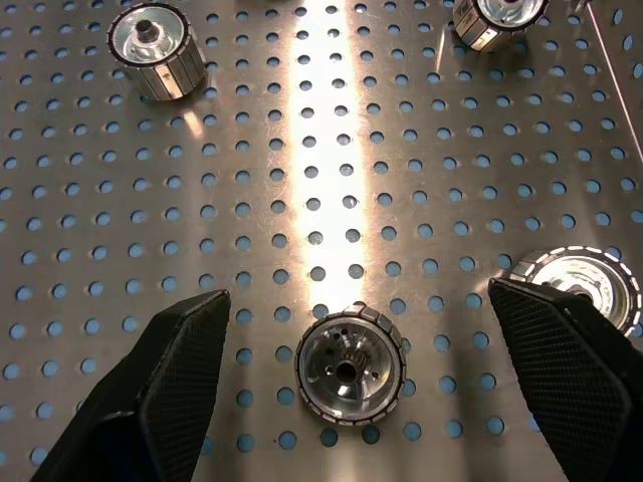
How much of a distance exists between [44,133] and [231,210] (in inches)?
3.85

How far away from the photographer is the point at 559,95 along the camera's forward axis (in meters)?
0.174

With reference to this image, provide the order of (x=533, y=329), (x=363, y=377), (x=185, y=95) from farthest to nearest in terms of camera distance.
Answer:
(x=185, y=95), (x=363, y=377), (x=533, y=329)

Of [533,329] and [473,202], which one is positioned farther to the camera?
[473,202]

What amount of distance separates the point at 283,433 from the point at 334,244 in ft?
0.236

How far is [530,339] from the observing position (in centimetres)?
8.7

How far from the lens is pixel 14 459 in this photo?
141 millimetres

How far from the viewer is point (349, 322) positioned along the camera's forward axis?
0.130 m

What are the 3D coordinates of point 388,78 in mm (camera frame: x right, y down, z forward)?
(29, -74, 177)

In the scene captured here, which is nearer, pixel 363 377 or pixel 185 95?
pixel 363 377

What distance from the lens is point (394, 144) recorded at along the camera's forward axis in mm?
169

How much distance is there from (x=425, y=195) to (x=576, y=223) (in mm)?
61

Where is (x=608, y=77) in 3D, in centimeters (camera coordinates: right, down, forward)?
(12.8, -7.5, 17.7)

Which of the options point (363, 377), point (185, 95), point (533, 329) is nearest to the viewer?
point (533, 329)

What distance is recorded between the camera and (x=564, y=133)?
0.554 ft

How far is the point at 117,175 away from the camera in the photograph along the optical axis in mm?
170

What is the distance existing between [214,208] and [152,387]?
0.356 ft

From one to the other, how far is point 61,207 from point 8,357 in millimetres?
63

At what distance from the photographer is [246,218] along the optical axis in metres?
0.162

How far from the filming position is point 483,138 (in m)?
0.169

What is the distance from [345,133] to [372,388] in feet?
0.342

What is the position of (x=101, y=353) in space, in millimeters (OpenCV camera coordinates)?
(-85, 42, 150)
